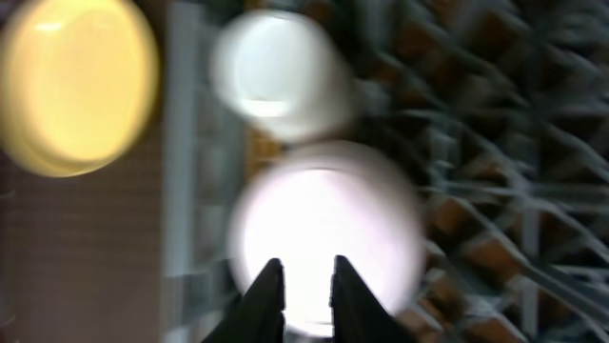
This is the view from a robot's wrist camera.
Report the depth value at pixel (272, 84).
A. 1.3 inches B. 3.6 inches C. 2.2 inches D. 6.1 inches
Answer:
D
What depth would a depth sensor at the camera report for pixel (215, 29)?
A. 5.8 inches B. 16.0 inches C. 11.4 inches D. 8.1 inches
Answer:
D
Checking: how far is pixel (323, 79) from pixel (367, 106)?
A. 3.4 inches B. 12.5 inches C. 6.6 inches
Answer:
A
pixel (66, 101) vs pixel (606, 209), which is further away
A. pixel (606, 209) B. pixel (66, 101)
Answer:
B
